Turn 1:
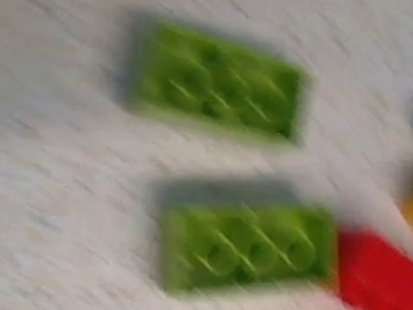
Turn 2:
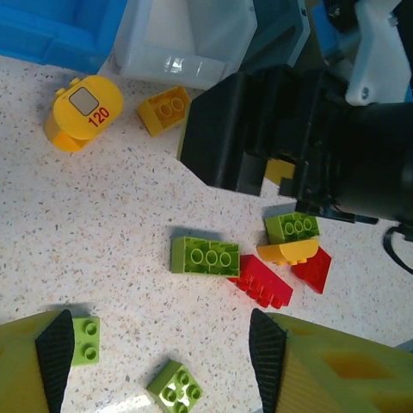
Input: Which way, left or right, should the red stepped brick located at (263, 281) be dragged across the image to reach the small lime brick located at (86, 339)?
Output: left
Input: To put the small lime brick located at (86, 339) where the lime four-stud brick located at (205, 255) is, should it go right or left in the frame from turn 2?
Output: right
